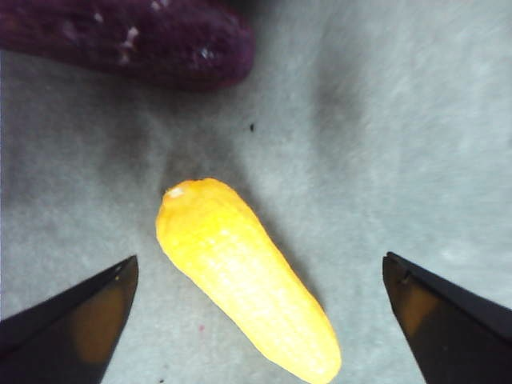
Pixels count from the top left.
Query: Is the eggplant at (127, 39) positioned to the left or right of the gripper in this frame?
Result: Left.
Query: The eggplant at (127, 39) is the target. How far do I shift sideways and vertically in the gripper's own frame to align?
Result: 51 mm left and 78 mm up.
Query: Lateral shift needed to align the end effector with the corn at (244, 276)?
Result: 8 mm left.
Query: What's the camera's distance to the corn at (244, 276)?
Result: 157 mm.
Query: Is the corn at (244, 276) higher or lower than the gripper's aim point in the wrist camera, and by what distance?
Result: 17 mm down.
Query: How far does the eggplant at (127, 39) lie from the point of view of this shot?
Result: 138 mm.
